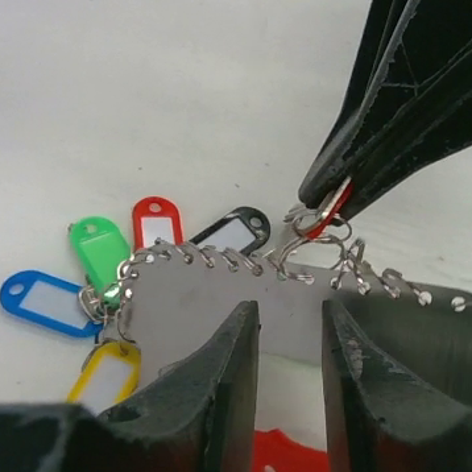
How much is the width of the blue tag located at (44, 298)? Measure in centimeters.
I'd say 2.2 centimeters.
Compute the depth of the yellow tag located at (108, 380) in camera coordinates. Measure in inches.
Around 8.3 inches.
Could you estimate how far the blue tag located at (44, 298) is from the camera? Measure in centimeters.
The depth is 22.5 centimeters.
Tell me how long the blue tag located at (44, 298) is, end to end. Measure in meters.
I make the blue tag located at (44, 298) about 0.039 meters.
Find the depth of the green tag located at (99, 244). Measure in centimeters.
Somewhere near 23.3 centimeters.
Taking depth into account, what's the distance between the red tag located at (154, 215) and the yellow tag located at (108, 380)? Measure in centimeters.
Roughly 8.0 centimeters.
